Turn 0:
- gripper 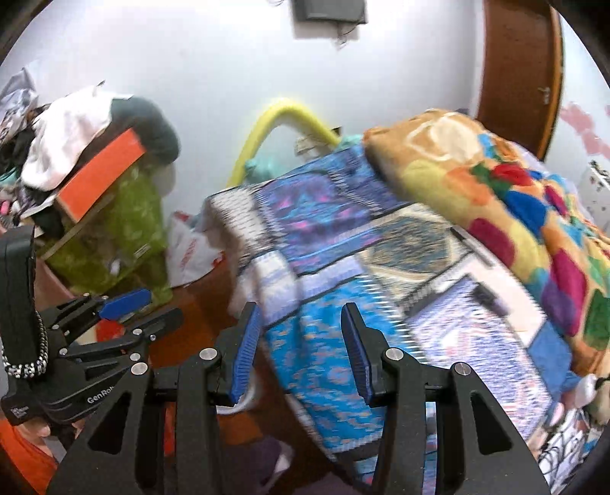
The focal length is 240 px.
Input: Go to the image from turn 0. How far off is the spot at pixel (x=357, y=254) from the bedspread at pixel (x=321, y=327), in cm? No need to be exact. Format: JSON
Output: {"result_cm": 15}
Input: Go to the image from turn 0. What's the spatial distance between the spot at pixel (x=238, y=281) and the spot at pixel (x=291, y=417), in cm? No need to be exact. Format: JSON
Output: {"result_cm": 51}
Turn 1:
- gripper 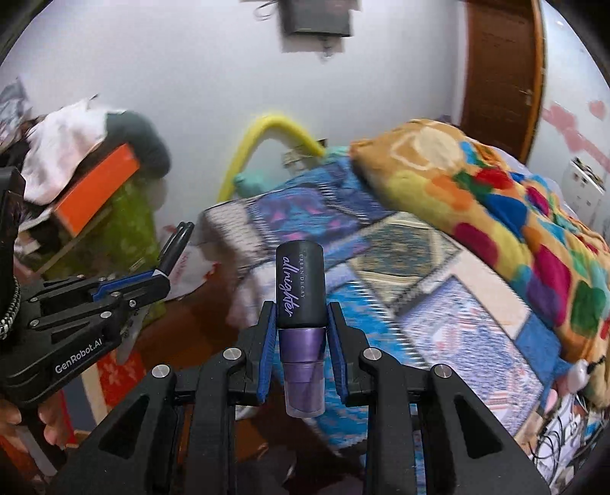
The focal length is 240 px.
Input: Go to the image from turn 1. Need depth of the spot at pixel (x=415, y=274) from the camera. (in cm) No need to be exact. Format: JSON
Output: {"result_cm": 41}
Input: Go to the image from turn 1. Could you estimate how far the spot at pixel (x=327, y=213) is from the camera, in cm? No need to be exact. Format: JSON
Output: {"result_cm": 53}
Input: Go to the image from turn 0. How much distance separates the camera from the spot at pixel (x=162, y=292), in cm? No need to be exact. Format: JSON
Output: {"result_cm": 89}
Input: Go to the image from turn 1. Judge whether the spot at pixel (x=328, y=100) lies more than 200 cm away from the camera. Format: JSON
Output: {"result": false}
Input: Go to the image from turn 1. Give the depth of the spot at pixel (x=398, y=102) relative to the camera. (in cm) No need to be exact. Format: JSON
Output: {"result_cm": 146}
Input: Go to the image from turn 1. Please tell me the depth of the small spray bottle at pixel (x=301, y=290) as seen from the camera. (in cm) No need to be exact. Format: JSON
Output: {"result_cm": 11}
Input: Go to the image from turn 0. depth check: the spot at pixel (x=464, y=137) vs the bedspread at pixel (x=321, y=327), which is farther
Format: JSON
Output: {"result": "spot at pixel (x=464, y=137)"}
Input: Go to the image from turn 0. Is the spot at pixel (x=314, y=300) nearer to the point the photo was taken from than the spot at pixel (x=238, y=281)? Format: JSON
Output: {"result": true}
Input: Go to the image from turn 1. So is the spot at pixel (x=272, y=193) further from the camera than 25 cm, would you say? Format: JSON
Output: {"result": true}
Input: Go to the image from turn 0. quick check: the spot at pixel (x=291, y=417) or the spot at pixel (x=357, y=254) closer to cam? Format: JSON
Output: {"result": "spot at pixel (x=357, y=254)"}
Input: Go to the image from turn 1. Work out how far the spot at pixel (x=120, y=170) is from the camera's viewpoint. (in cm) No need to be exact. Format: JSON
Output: {"result_cm": 46}
